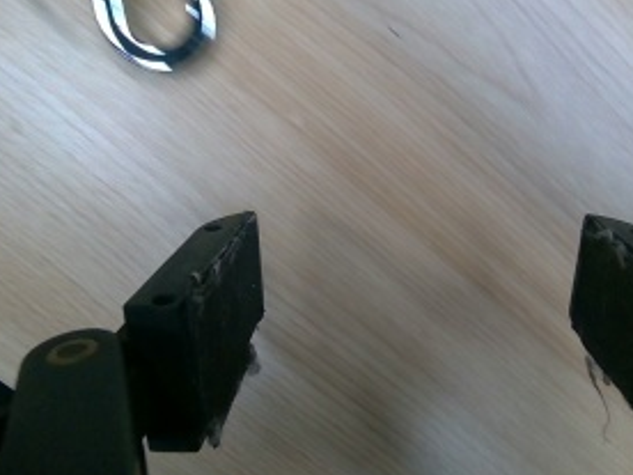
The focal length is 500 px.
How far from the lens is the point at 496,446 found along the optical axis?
0.410 feet

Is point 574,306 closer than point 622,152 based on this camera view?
Yes

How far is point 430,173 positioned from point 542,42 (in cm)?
4.0

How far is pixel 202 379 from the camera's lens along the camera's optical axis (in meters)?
0.071

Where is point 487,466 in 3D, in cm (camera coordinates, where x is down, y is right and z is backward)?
(6.0, 4.5, -12.6)

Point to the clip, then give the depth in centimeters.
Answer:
(157, 60), 11.5 centimeters

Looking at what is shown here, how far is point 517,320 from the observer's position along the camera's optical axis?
119 millimetres

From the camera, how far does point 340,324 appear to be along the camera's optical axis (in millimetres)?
123

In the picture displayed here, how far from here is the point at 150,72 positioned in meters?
0.117

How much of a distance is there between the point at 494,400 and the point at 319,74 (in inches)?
3.58

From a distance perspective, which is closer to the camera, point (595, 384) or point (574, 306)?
point (574, 306)

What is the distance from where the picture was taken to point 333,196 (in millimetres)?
118

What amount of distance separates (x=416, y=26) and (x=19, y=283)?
0.364 ft

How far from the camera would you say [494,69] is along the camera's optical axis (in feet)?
0.363

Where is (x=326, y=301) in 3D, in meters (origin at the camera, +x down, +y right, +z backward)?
(0.016, 0.003, -0.122)

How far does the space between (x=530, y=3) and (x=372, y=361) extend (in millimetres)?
93

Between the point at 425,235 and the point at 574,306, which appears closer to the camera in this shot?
the point at 574,306

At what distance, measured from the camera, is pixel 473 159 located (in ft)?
0.374
